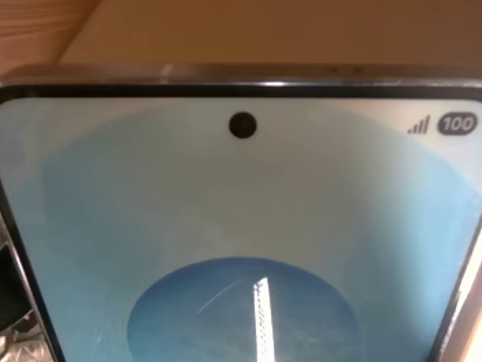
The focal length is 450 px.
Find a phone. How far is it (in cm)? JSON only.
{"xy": [249, 213], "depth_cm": 6.3}
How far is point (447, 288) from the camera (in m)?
0.069
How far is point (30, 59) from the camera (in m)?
0.746
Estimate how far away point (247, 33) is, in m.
0.794
